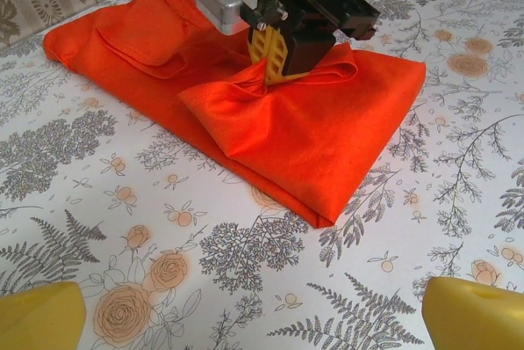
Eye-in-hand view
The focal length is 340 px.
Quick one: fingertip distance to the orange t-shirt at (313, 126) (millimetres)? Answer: 201
